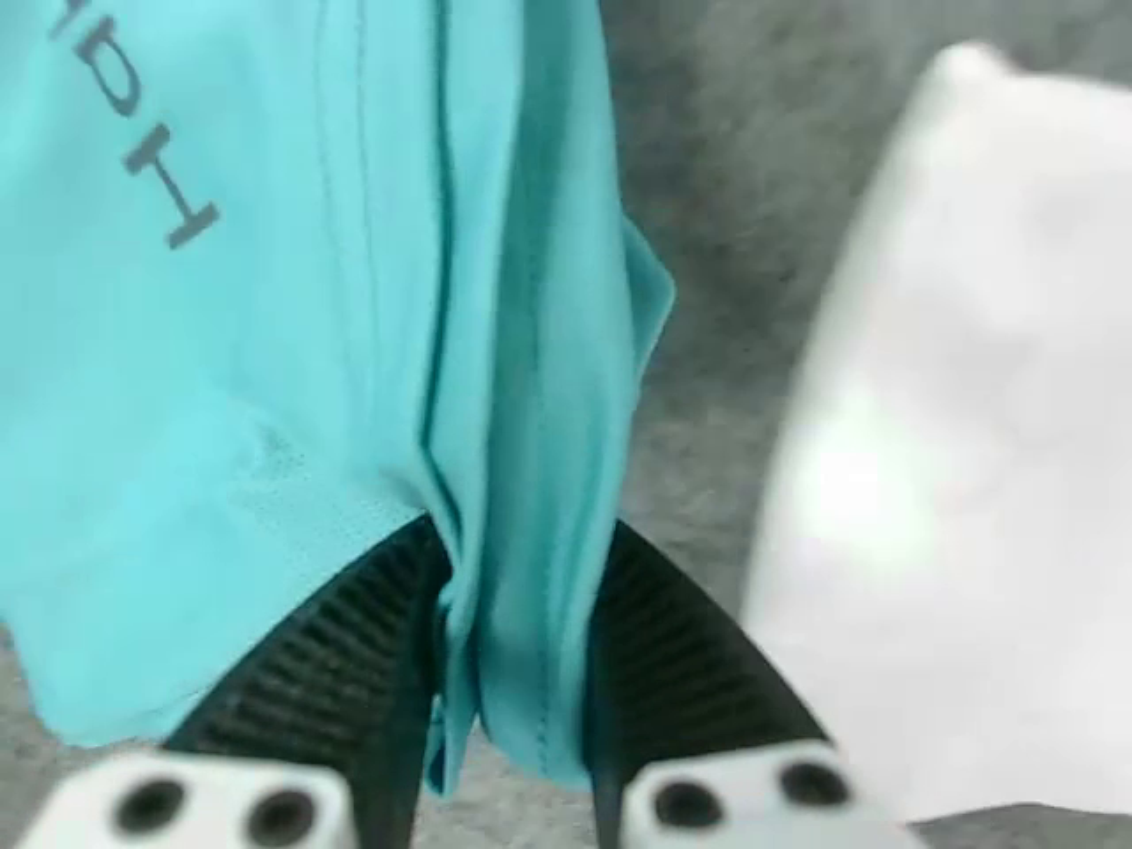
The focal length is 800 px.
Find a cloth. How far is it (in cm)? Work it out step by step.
Position in the image: (941, 588)
Edge pixels: (939, 61), (939, 814)
Span in pixels = 814 - 61 = 753 px
True span ~ 16.0 cm
Distance = focal length * true span / span in pixels = 800 * 16.0 / 753 = 17.0 cm
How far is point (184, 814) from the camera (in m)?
0.070
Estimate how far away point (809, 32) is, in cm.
14.2
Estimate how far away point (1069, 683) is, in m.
0.175
